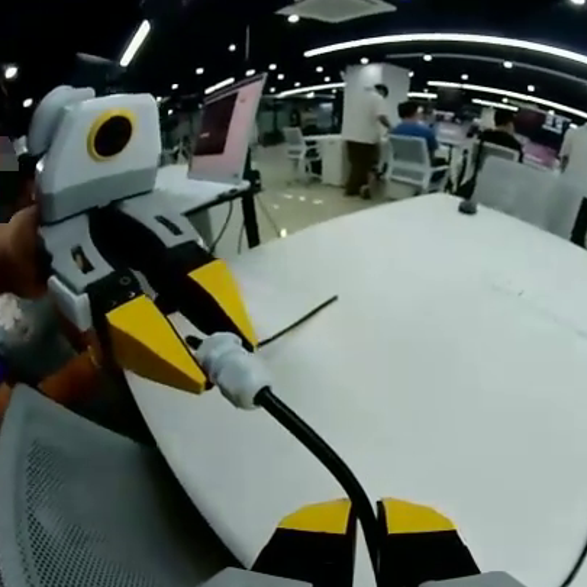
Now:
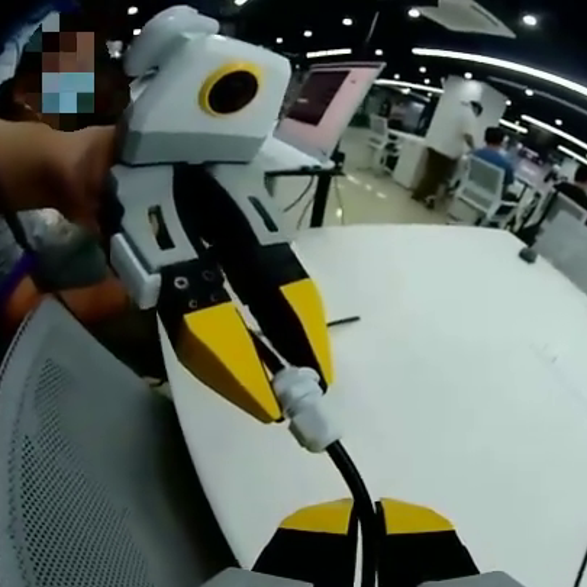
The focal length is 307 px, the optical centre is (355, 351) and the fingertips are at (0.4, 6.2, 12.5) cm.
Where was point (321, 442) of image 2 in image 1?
[248, 391]
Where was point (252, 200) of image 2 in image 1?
[159, 218]
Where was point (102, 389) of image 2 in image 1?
[91, 454]
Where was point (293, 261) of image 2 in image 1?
[199, 252]
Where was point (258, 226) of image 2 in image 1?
[164, 235]
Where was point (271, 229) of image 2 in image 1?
[176, 234]
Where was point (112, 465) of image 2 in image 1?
[116, 520]
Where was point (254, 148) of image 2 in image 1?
[149, 178]
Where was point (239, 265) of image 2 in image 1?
[153, 269]
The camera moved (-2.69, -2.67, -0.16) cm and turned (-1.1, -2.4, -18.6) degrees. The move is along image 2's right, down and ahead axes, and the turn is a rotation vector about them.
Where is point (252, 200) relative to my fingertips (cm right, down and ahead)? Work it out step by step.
Match in image 1: (159, 218)
Lens distortion: too large to triangulate
Depth by eye ≈ 13.5 cm
Right of the camera ≈ -5.2 cm
Down from the camera ≈ -7.6 cm
Offset = (right, down, depth) − fingertips = (-5.2, -7.6, 13.5) − (0.4, 6.2, 12.5) = (-5.6, -13.8, 1.0) cm
Would the fingertips close on that exact spot? no
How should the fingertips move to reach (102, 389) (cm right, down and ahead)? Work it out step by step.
Match in image 1: (91, 454)
Lens distortion: too large to triangulate
Depth by eye ≈ 21.4 cm
Right of the camera ≈ -23.8 cm
Down from the camera ≈ 3.6 cm
Offset = (right, down, depth) − fingertips = (-23.8, 3.6, 21.4) − (0.4, 6.2, 12.5) = (-24.2, -2.6, 8.9) cm
Would the fingertips close on that exact spot? no
